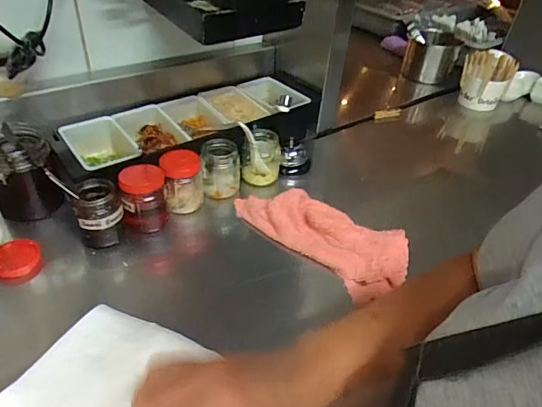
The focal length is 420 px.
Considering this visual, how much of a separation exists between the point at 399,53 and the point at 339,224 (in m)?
0.934

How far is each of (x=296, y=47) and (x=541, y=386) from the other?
81.6cm

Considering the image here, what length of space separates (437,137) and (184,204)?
2.578 ft

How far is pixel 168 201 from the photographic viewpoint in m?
0.664

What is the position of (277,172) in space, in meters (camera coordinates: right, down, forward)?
(0.012, -0.056, 0.768)

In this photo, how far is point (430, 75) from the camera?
45.20 inches

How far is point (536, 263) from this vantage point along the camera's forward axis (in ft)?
0.789

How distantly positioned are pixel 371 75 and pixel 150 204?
1459mm

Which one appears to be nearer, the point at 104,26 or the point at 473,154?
the point at 104,26

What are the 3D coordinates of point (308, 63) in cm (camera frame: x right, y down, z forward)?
(8.4, -31.8, 95.8)

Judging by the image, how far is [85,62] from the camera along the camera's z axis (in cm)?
71.4

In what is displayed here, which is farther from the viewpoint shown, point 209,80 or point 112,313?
point 209,80

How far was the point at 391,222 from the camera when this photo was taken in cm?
119.6

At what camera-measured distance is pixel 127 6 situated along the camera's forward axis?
2.215ft

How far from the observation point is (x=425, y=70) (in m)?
1.139

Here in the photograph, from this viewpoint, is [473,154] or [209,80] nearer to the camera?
[209,80]

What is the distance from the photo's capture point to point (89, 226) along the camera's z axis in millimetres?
584

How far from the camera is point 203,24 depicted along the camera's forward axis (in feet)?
1.909

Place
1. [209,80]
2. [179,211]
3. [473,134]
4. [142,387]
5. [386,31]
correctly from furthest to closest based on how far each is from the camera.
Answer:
1. [386,31]
2. [473,134]
3. [209,80]
4. [179,211]
5. [142,387]

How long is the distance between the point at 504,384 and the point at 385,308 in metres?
0.156

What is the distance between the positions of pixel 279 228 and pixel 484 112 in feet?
2.337

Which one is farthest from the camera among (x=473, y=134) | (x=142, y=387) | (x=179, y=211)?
(x=473, y=134)

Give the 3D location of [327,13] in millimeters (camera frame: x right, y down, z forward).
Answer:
(114, -379, 847)
